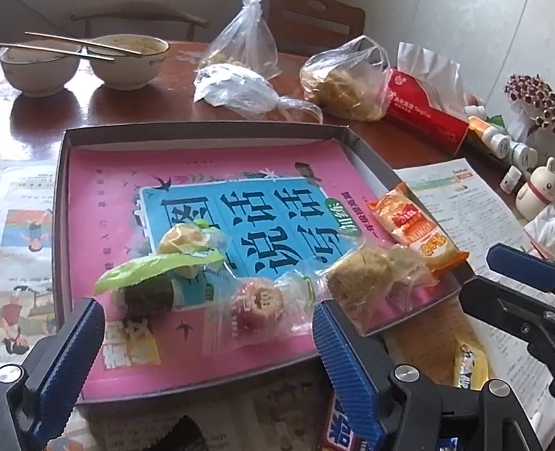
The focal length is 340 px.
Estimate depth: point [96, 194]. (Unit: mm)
I'd estimate 234 millimeters.
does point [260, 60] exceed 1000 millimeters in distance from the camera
no
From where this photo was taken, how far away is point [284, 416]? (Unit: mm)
It's 177 millimeters away.
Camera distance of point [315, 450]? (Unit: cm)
Point [315, 450] sits about 15.7 centimeters away.
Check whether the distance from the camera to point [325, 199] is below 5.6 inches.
no
